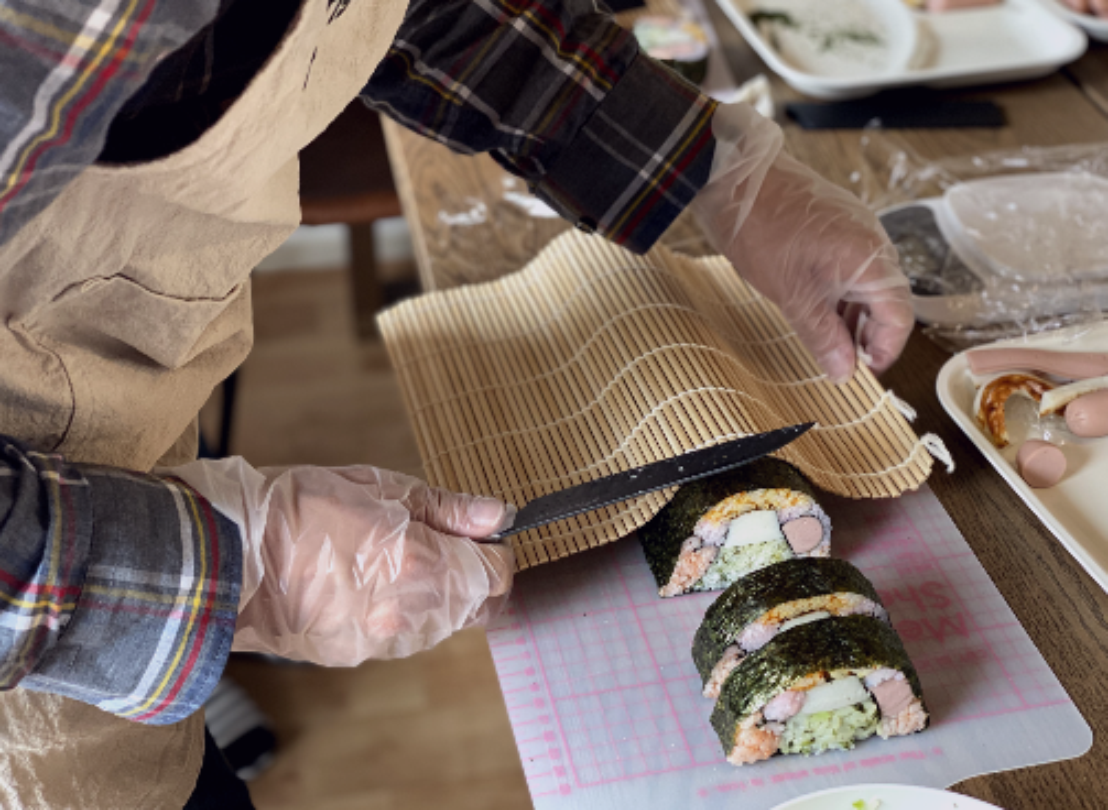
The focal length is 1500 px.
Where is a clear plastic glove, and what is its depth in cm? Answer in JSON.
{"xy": [353, 560], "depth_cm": 65.6}
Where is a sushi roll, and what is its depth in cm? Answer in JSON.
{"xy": [820, 692], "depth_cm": 64.2}
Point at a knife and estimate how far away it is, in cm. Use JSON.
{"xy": [650, 478], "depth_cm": 68.9}
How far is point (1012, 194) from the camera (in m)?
0.90
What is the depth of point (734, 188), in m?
0.79
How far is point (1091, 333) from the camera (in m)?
0.80
